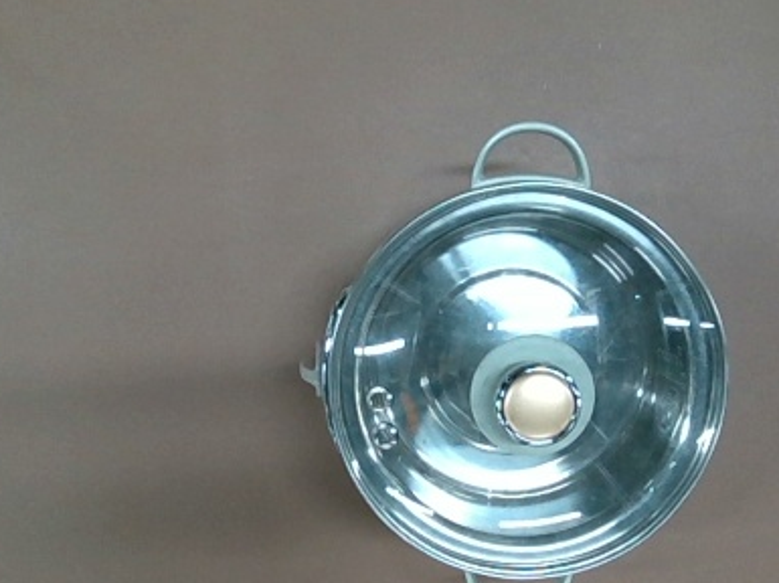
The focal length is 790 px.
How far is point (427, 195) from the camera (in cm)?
58.3
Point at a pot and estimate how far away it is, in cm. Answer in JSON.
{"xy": [516, 375], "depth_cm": 42.4}
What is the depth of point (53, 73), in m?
0.562
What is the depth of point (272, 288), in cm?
58.8
